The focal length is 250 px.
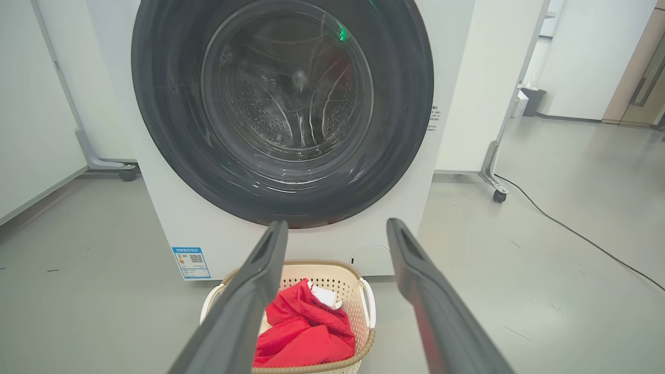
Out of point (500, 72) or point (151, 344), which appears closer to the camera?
point (151, 344)

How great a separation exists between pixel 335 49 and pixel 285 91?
4.78 inches

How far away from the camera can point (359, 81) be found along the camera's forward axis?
0.457 meters

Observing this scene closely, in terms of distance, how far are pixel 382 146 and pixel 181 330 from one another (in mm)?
553

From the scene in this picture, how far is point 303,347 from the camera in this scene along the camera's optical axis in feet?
1.408

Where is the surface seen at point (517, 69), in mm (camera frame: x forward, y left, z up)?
(1057, -787, 559)

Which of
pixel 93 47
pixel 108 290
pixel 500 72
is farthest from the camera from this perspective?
pixel 500 72

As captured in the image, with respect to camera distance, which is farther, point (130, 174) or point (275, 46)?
point (130, 174)

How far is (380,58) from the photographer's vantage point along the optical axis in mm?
417

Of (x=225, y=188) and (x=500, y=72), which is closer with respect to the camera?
(x=225, y=188)

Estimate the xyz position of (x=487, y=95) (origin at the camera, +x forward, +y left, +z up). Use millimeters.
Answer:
(1107, -680, 462)

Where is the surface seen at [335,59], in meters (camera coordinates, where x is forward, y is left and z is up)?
(0.452, -0.003, 0.251)

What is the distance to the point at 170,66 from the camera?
40.2 centimetres

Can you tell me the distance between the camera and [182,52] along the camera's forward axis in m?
0.403

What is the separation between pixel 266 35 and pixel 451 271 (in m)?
0.789

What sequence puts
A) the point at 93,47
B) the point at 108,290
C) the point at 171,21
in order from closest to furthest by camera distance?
the point at 171,21 → the point at 108,290 → the point at 93,47

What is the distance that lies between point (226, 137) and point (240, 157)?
0.149 feet

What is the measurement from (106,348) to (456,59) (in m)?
0.840

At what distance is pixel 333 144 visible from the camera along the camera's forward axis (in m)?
0.530

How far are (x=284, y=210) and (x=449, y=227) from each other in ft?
2.476

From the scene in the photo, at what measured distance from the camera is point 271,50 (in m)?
0.452

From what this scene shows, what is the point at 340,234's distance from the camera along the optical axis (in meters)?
0.624

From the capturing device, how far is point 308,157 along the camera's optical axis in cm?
54.4
